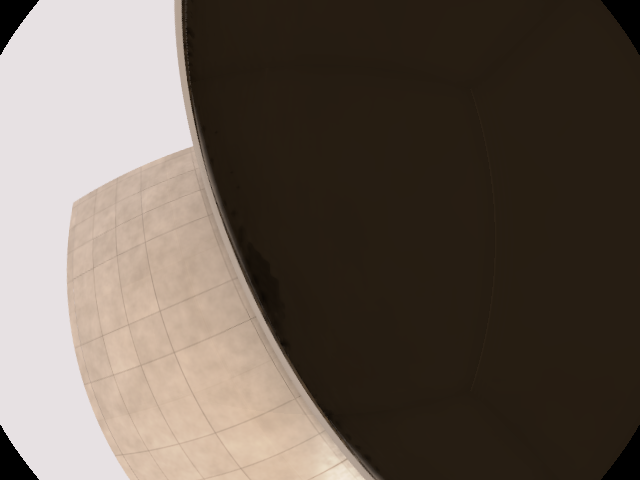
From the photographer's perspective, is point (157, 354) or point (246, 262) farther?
point (157, 354)

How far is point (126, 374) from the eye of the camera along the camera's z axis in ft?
3.007

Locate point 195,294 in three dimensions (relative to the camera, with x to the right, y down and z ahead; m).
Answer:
(-0.856, 0.375, 1.335)

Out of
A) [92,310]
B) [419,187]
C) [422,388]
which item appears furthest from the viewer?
[92,310]

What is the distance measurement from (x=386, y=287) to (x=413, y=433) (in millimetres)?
163

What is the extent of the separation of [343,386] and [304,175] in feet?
0.980

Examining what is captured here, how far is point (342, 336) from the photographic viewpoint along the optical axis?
19.1 cm

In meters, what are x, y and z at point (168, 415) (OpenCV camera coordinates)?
(-0.984, 1.140, 0.881)

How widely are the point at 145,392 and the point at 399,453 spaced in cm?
163.2

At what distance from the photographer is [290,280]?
28.4 cm

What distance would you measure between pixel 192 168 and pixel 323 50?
2.246 metres

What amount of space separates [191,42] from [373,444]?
1316 mm

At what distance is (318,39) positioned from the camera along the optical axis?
71 mm

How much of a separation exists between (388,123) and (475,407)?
0.132 metres

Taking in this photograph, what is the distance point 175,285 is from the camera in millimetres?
1326

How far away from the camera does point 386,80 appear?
0.058 metres

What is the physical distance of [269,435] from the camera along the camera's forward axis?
3.238 ft

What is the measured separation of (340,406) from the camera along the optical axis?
1.312ft

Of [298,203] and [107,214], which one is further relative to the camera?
[107,214]

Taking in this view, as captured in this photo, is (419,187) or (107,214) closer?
(419,187)

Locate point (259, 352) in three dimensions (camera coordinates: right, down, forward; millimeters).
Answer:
(-384, 714, 1254)

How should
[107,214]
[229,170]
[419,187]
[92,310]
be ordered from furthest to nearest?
[107,214] > [92,310] > [229,170] > [419,187]

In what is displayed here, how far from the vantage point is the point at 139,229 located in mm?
1442
